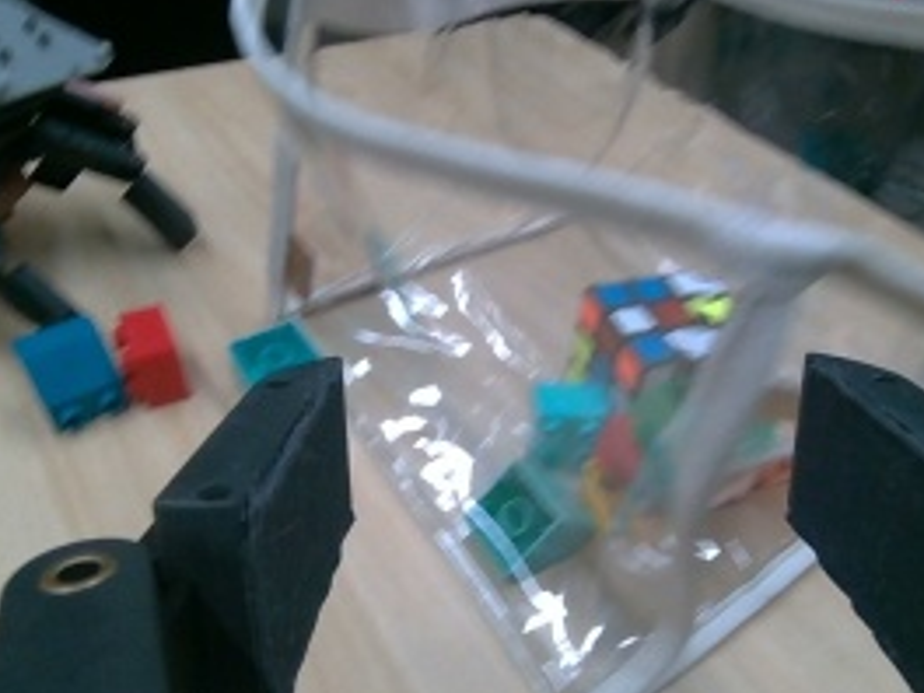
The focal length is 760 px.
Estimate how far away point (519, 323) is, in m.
0.400
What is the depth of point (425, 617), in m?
0.276
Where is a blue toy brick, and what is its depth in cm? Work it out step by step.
Location: (61, 351)
Edges: (49, 326), (93, 414)
Apparent size = √((93 − 49)² + (414 − 326)²) = 98 px
True size ≈ 4.0 cm
Distance = focal length × true size / apparent size = 760 × 4.0 / 98 = 31.0 cm
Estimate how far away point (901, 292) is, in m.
0.125
